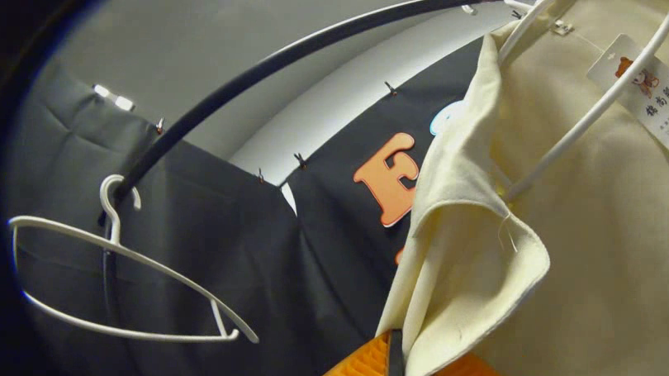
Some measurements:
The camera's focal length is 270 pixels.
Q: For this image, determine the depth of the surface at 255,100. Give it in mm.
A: 1874 millimeters
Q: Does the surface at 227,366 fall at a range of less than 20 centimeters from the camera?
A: no
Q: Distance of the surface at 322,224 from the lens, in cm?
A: 106.5 centimeters
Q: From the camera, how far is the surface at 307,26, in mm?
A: 1483 millimeters
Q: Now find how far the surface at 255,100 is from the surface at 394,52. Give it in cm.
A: 107.5 centimeters
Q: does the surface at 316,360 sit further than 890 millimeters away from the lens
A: no
